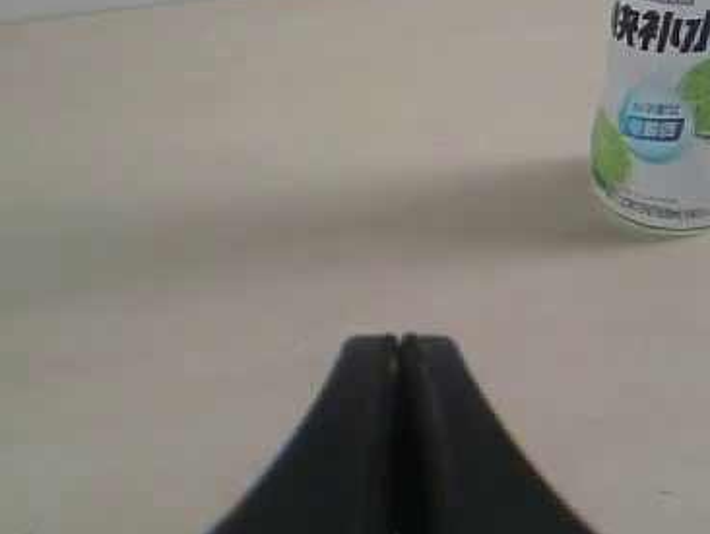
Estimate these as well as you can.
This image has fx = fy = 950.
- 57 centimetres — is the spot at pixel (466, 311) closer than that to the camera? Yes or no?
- Yes.
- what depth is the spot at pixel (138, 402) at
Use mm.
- Somewhere near 369 millimetres.
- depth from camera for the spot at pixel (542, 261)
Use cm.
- It's 40 centimetres away.
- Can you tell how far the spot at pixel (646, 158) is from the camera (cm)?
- Looks like 39 centimetres.
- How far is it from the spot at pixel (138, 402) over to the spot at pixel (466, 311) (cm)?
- Straight line: 13 centimetres.
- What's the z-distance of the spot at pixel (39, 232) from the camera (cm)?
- 46 centimetres from the camera.
